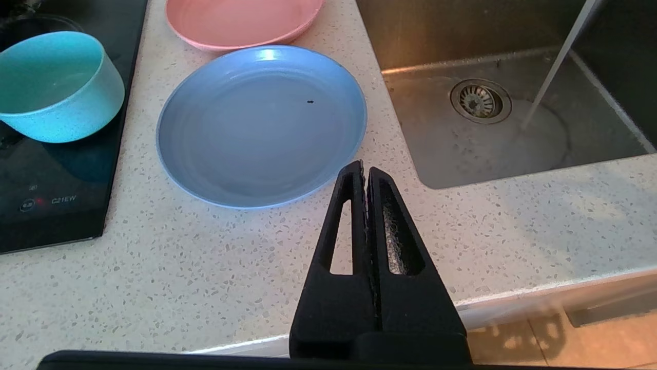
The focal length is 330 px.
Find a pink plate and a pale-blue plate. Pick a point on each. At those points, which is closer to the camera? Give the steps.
Pink plate: at (242, 20), depth ≈ 43.7 cm
Pale-blue plate: at (262, 126), depth ≈ 34.5 cm
Comparison: 34.5 < 43.7
Closer: pale-blue plate
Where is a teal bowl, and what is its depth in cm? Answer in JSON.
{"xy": [57, 85], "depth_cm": 36.0}
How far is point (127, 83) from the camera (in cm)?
37.5
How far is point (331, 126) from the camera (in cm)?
33.9
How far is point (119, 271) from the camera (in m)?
0.278
